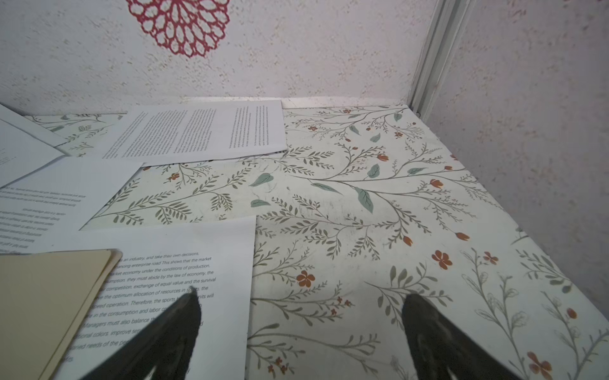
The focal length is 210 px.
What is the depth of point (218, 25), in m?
0.381
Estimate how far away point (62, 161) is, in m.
0.304
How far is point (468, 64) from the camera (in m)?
0.356
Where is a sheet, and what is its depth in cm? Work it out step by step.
Position in the image: (161, 135)
Edges: (104, 137), (283, 128)
Size in pixels = √((283 − 104)² + (137 − 128)²) = 179 px
True size ≈ 29.2 cm
Distance = focal length × true size / size in pixels = 210 × 29.2 / 179 = 34.3 cm
